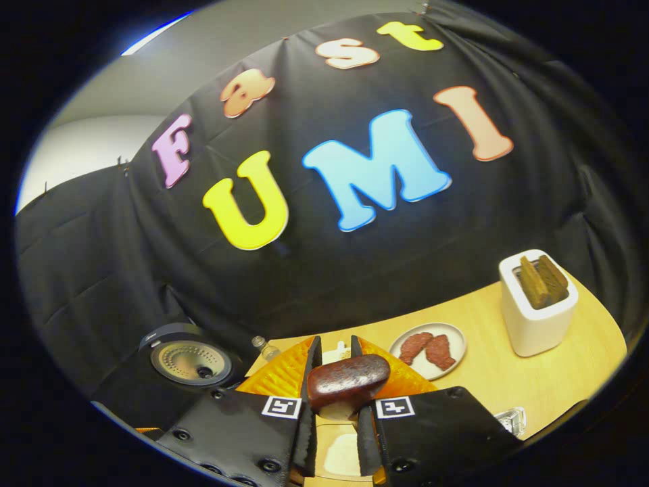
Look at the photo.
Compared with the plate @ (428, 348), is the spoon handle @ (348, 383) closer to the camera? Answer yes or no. yes
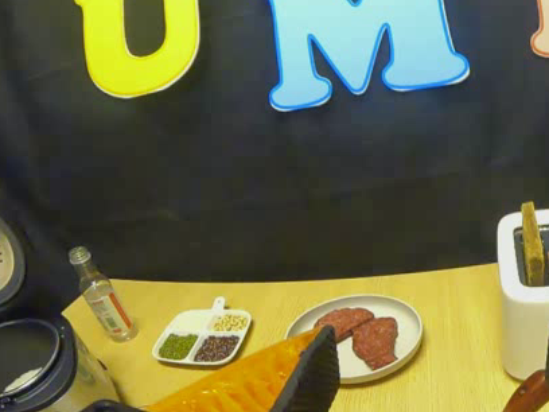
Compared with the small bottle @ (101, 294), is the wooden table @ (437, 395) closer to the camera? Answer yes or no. yes
